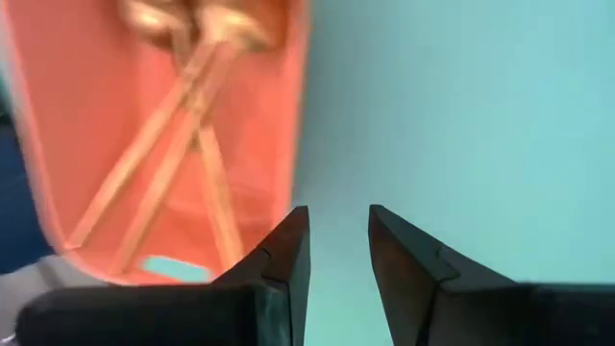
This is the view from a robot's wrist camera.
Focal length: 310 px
Using depth, how far is the spot at (475, 268) from the spot at (373, 158)? In metres, please.

0.146 meters

Is it the case that the spot at (373, 158) is closer to the camera than the spot at (343, 308)? Return a boolean.

true

how far the spot at (216, 28) from the spot at (578, 276)
In metres, please.

0.269 meters

depth check: the spot at (216, 28) beyond the spot at (475, 268)? Return a boolean.

true

Which is nearer to the camera, would you say: the spot at (523, 143) or the spot at (450, 239)?

the spot at (523, 143)

